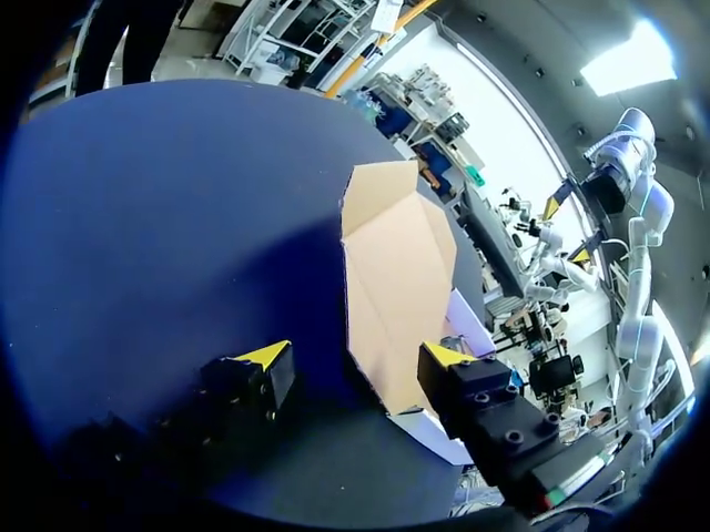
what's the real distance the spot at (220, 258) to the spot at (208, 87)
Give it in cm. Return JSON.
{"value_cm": 31.4}
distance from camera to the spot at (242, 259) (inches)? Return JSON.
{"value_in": 6.4}
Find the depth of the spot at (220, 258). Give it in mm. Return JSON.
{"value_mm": 151}
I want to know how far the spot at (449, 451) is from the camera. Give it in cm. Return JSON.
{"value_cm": 16.4}
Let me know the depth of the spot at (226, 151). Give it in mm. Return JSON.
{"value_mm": 205}
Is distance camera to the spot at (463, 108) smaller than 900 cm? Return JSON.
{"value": true}
